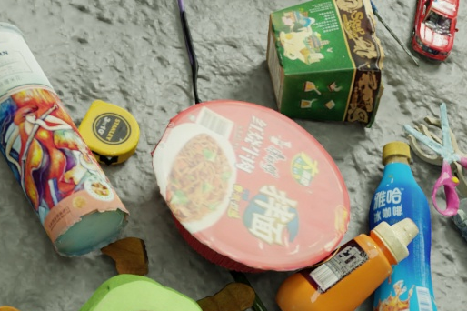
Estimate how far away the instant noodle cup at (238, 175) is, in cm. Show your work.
Opposite edges: (157, 185), (345, 185)
Actual span ~ 17.9 cm
Span in pixels = 345 - 157 = 188 px
Focal length ~ 830 px
Distance = focal length * actual span / span in pixels = 830 * 17.9 / 188 = 79.0 cm
